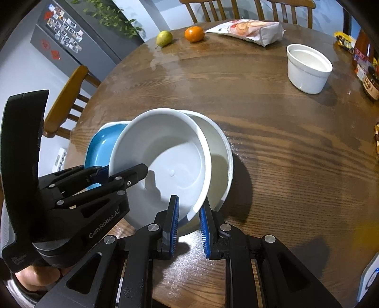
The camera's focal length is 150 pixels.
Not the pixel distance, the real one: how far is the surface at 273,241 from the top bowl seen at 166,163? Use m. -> 0.136 m
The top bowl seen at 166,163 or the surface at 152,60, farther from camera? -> the surface at 152,60
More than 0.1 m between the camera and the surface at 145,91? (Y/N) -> Y
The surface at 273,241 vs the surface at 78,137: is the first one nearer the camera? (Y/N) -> Y
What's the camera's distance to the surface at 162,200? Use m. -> 0.164 m
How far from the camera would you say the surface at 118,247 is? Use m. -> 0.063 m
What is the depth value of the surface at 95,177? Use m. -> 0.139 m
